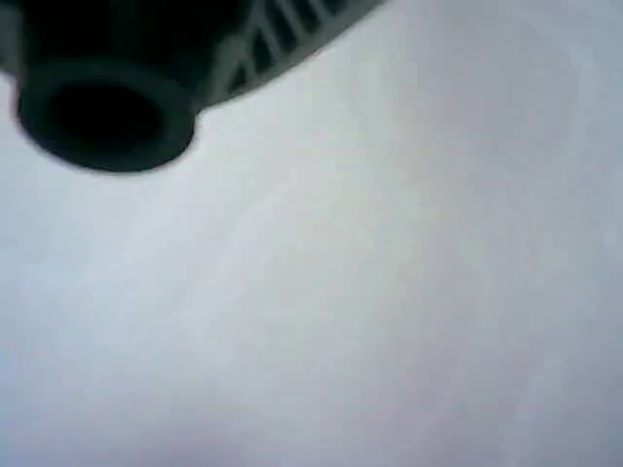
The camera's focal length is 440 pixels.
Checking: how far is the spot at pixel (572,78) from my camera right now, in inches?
7.4

